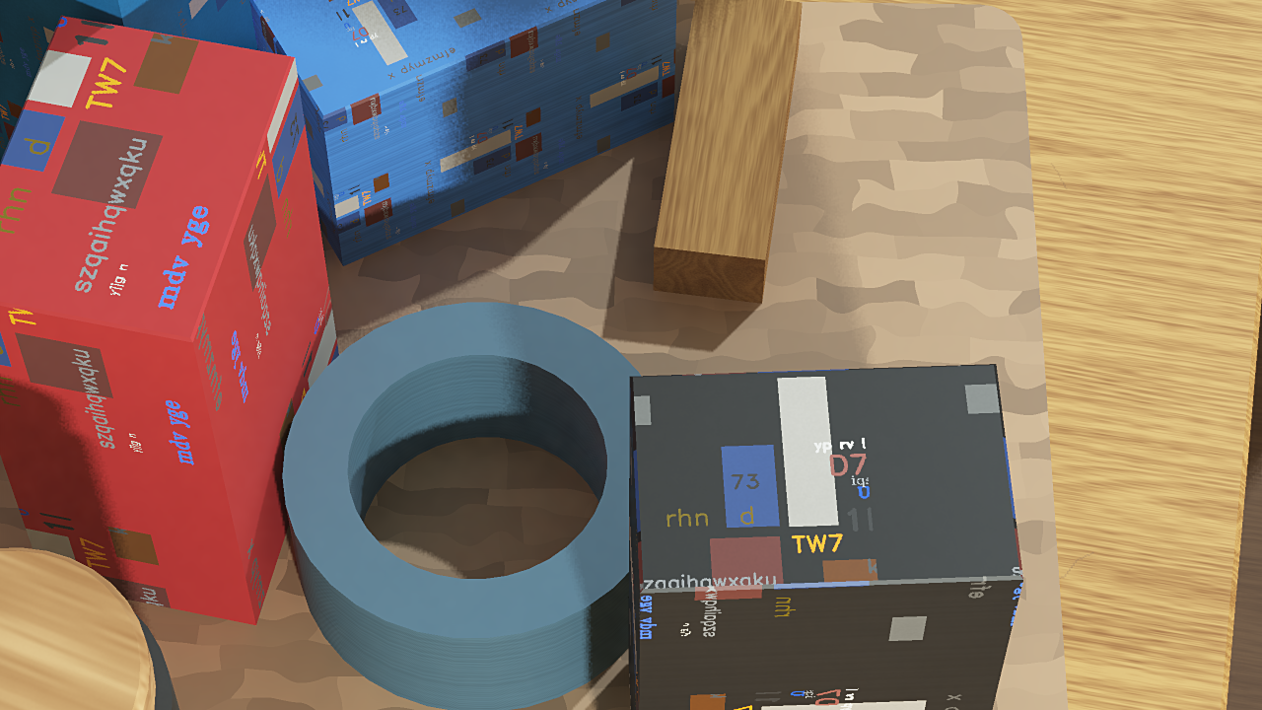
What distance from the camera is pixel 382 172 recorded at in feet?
3.08

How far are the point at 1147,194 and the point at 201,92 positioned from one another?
1.107ft

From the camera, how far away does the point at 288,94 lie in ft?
2.68

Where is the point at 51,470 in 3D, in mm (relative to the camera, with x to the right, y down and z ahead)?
(-163, 33, 844)

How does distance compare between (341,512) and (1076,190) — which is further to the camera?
(1076,190)

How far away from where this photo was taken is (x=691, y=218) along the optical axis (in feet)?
3.12

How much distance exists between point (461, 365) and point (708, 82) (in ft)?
0.47

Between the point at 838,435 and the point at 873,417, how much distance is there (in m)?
0.01

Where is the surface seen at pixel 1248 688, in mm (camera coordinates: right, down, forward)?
(394, 213, 1912)

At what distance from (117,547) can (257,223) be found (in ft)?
0.41

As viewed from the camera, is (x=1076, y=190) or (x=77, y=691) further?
(x=1076, y=190)

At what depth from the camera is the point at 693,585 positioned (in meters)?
0.72

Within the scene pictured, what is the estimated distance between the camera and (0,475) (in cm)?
92.8

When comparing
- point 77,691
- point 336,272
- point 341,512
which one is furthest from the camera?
point 336,272

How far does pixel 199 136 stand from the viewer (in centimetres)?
80.1

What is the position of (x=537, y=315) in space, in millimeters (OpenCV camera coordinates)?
(-28, -12, 903)

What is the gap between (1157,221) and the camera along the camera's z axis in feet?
3.22

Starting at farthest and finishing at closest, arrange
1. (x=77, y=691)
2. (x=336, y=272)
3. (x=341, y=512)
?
1. (x=336, y=272)
2. (x=341, y=512)
3. (x=77, y=691)

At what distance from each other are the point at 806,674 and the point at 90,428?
0.685 feet

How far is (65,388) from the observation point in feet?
2.63

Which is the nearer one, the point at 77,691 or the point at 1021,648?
the point at 77,691

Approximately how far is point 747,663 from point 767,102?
0.27 meters

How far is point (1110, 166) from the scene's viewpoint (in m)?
0.99
